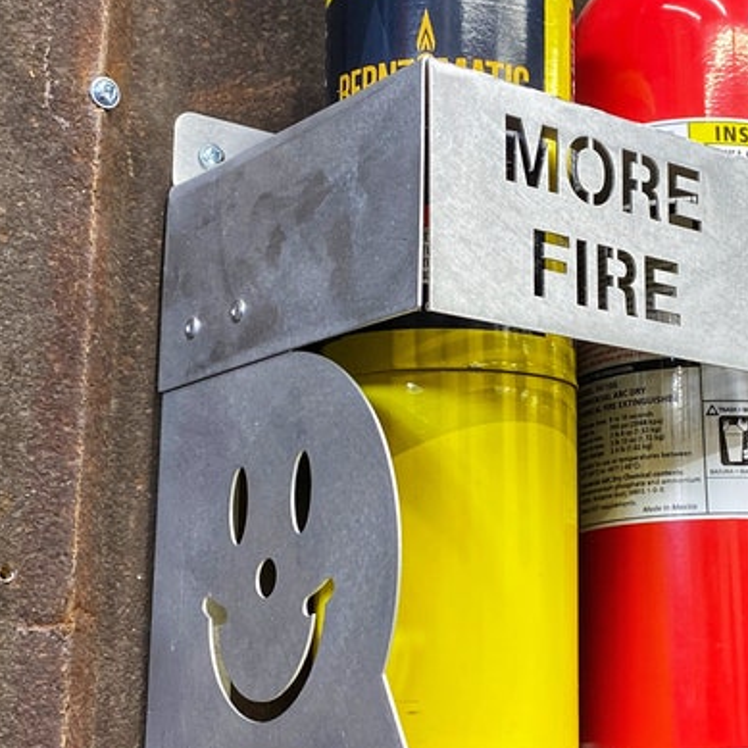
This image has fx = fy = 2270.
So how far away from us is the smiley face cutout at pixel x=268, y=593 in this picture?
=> From where the picture was taken, the smiley face cutout at pixel x=268, y=593 is about 65.9 cm away.
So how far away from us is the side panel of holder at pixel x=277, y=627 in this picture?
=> From where the picture was taken, the side panel of holder at pixel x=277, y=627 is about 64.7 cm away.
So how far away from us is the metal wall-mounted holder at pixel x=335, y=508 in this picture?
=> From where the picture was taken, the metal wall-mounted holder at pixel x=335, y=508 is about 63.2 cm away.
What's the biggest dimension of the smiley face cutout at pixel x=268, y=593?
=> The real-world length of the smiley face cutout at pixel x=268, y=593 comes to approximately 8.0 cm.
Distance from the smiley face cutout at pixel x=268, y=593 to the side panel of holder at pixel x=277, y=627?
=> The direct distance between the side panel of holder at pixel x=277, y=627 and the smiley face cutout at pixel x=268, y=593 works out to 1.5 cm.
